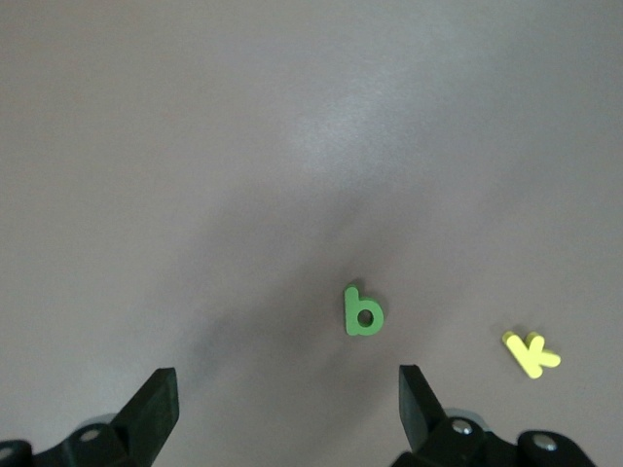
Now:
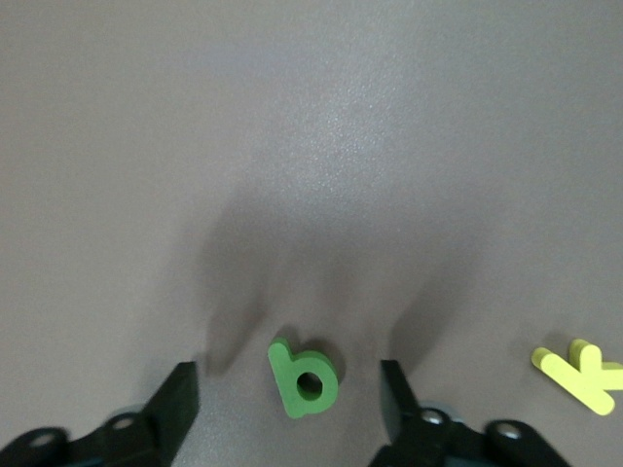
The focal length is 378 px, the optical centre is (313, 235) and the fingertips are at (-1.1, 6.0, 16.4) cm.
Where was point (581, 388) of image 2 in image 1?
[526, 361]
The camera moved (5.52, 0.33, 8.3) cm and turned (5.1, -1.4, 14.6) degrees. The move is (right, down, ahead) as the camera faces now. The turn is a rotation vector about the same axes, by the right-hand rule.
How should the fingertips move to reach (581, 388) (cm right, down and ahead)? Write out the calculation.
In image 1: (526, 361)
Lens distortion: small
Without the rotation = (526, 361) rotated by (-5.1, 1.4, -14.6) degrees = (575, 339)
Parallax in y = 339 - 388 = -49 px
Pixels from centre = 339 - 235 = 104 px
Depth = (focal length * move down - pixels from centre * move ahead) / parallax = (378 * 0.33 - 104 * 8.3) / (-49) = (124.74 - 863.2) / (-49) = -738.46 / (-49) = 15.1 cm
Right of the camera ≈ 10.9 cm
Down from the camera ≈ 6.2 cm
Offset = (right, down, depth) - fingertips = (10.9, 6.2, 15.1) - (-1.1, 6.0, 16.4) = (12.0, 0.2, -1.3) cm
Would closing now pinch that exact spot? no
